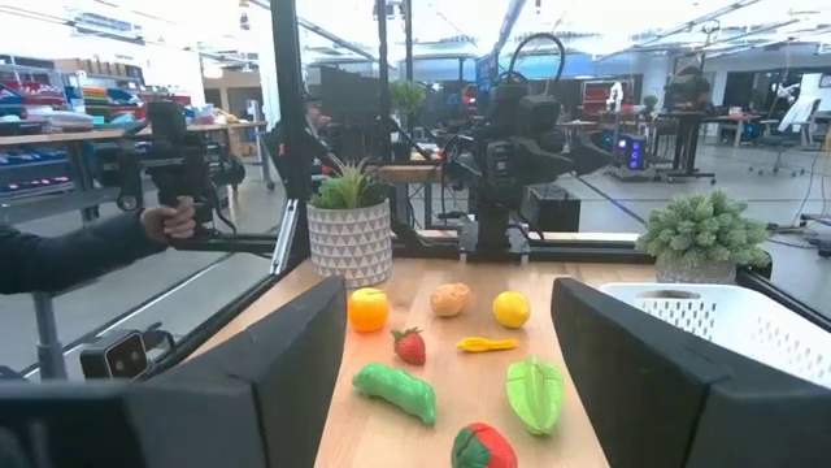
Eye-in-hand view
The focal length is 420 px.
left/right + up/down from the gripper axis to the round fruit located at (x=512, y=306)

You'd move 10.8 centimetres right and 20.6 centimetres down.

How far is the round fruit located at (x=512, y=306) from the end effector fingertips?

Around 42.0 centimetres, I'd say.

